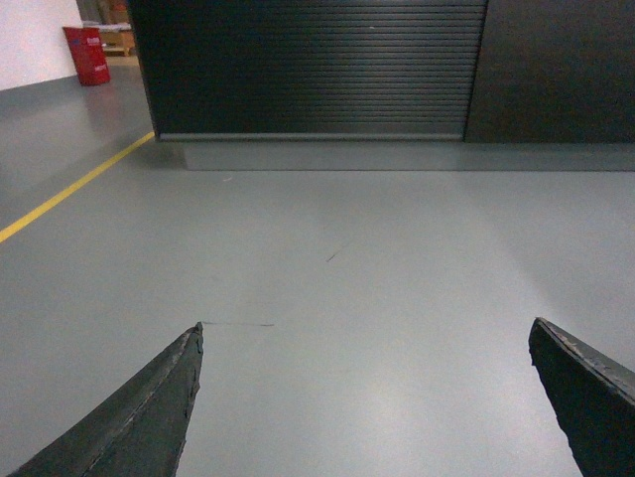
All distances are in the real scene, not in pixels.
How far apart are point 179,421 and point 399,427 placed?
0.71m

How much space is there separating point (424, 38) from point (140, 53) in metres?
1.07

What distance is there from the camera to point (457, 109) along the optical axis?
5.259 ft

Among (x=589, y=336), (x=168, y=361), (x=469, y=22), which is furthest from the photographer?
(x=469, y=22)

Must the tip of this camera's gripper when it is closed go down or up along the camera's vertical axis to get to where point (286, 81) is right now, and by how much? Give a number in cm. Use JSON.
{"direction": "up", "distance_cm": 67.5}

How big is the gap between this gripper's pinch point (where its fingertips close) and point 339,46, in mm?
1611

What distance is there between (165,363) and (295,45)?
5.364ft

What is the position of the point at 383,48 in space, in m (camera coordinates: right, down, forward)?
(0.223, -0.750, 1.506)

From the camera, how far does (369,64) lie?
1.53m

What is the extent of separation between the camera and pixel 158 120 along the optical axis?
5.464 ft

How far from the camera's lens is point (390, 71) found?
154.3cm

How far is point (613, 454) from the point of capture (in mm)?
73

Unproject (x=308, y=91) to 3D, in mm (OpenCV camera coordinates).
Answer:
(-66, -618, 1595)

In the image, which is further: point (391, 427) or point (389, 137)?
point (389, 137)

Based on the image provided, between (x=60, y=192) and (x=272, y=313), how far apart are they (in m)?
1.23

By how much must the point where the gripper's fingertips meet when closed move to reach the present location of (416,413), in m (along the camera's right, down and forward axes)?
(0.162, 0.290, 0.640)

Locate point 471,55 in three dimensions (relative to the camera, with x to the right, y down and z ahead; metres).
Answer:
(0.556, -0.722, 1.501)

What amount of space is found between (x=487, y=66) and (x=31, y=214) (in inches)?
70.44

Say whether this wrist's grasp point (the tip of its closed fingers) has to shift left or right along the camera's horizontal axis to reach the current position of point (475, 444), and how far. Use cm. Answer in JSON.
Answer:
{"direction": "right", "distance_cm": 25.3}

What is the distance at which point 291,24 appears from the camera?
4.852 ft

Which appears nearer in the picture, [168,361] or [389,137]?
[168,361]

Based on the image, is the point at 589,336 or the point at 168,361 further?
the point at 589,336

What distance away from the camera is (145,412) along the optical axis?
0.07 meters

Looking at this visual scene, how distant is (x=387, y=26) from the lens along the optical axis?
1469 mm

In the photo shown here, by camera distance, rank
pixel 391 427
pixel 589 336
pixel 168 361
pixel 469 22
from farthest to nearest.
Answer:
pixel 469 22 > pixel 589 336 > pixel 391 427 > pixel 168 361

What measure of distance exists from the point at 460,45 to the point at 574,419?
1676 mm

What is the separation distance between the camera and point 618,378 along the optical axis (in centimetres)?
9.4
